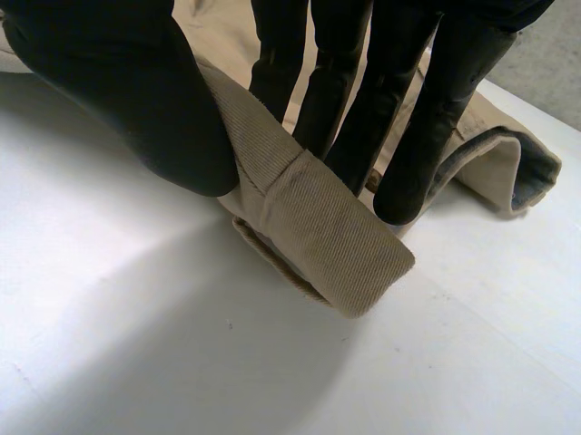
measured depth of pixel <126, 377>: 5 in.
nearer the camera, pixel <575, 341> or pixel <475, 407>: Pixel <475, 407>.
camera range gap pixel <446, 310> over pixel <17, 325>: 2 in.
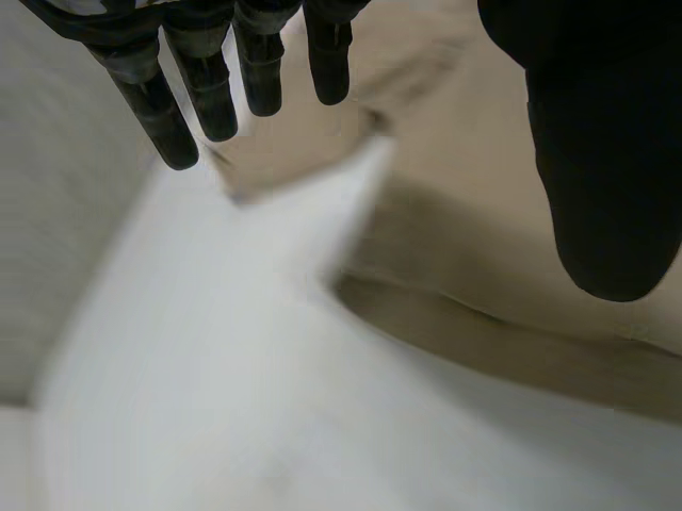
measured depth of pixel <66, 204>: 25 in.
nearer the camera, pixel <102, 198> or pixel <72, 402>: Pixel <72, 402>.
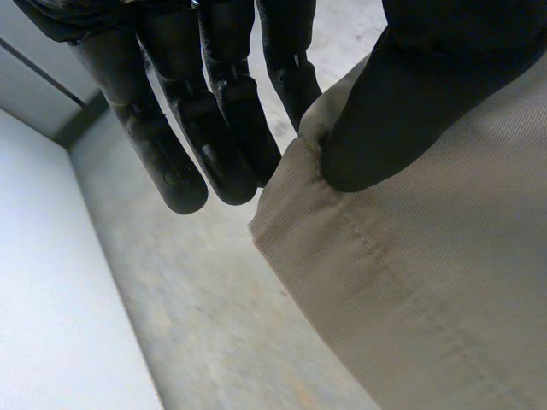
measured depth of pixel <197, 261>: 29 in.
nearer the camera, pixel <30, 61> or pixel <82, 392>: Pixel <82, 392>.
